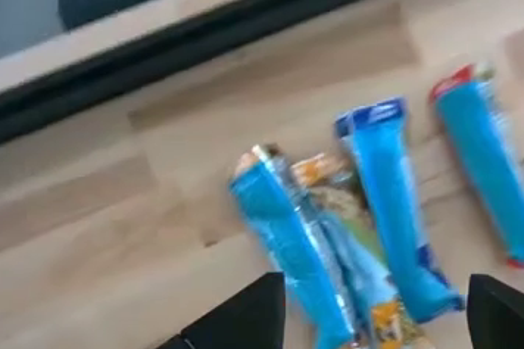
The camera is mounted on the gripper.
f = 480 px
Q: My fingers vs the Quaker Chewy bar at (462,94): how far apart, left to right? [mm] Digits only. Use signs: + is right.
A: 63
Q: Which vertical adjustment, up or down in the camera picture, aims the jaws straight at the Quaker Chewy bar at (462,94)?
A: up
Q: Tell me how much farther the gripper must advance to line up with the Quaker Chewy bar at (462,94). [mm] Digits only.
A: 182
